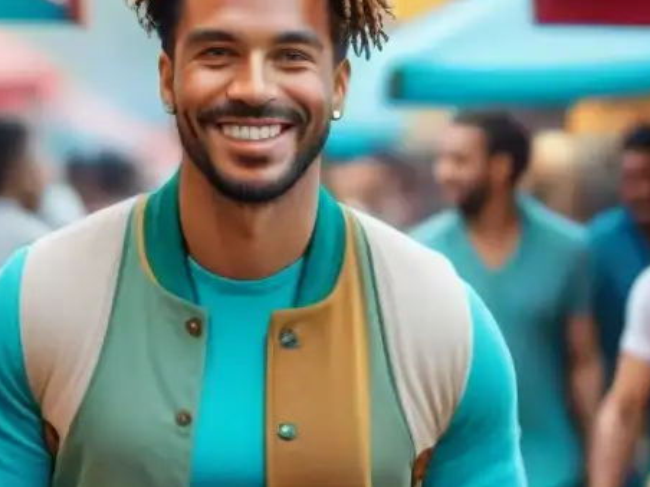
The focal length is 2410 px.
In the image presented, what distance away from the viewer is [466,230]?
7815mm

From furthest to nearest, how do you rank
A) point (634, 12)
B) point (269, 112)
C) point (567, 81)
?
point (567, 81) > point (634, 12) > point (269, 112)

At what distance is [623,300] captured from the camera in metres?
8.57

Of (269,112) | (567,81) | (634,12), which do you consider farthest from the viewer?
(567,81)

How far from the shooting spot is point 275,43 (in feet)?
10.3

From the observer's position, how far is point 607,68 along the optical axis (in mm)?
11409

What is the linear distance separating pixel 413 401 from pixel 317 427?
0.15 meters

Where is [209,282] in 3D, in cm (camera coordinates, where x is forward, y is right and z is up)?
(327, -16, -5)

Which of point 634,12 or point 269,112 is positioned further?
point 634,12

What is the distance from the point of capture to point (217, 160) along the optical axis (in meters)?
3.13

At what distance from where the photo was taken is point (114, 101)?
238ft

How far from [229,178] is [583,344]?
4.81m

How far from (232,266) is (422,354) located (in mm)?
283

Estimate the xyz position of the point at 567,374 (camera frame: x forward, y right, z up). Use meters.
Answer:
(7.74, 0.77, -0.42)

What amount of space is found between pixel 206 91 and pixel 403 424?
20.3 inches

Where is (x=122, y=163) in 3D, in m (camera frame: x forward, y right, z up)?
(13.85, -1.16, 0.46)

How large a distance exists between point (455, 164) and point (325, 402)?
473cm

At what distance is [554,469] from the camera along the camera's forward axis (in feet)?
24.3

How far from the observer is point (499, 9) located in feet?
40.1

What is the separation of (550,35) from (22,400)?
898 cm

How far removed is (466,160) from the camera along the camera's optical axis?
25.7ft

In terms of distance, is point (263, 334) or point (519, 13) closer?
point (263, 334)
